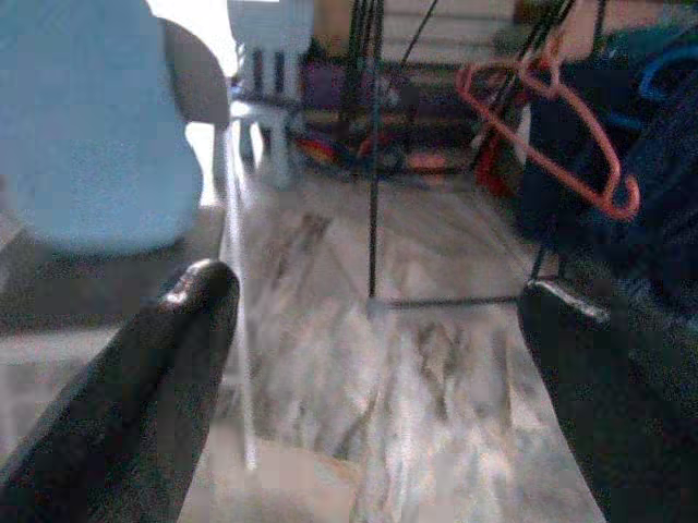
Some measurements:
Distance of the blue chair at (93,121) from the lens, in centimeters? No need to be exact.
64

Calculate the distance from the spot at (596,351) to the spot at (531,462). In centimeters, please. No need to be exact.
98

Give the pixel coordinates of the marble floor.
(436,361)

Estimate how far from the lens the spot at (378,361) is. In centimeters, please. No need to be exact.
108

